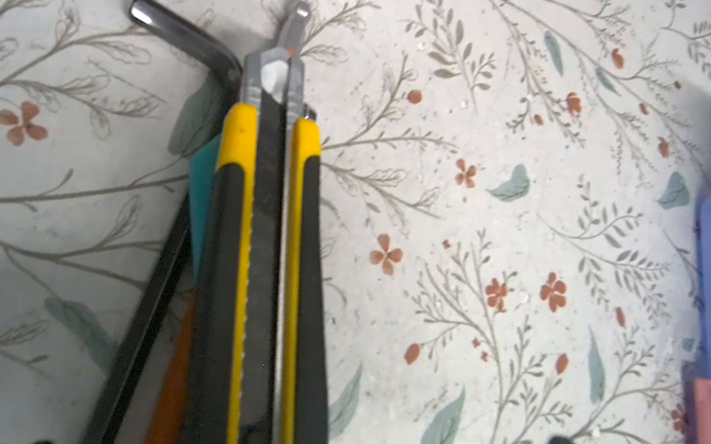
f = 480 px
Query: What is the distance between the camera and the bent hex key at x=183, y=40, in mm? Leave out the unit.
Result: 151
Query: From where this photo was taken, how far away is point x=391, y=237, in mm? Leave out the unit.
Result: 193
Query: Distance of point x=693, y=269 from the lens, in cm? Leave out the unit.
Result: 30.3
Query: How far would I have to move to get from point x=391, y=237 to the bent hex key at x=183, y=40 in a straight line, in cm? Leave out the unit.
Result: 10.2
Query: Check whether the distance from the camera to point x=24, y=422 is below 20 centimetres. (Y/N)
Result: Y.
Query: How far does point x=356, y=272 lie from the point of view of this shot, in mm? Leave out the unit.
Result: 183
